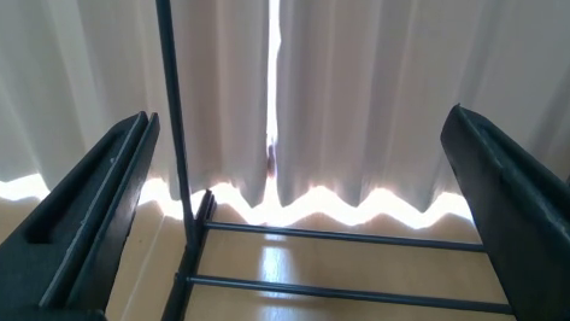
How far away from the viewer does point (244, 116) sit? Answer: About 94.8 cm.
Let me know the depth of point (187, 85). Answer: About 90.9 cm.
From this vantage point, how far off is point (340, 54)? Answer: About 84.0 cm.
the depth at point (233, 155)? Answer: About 103.7 cm.
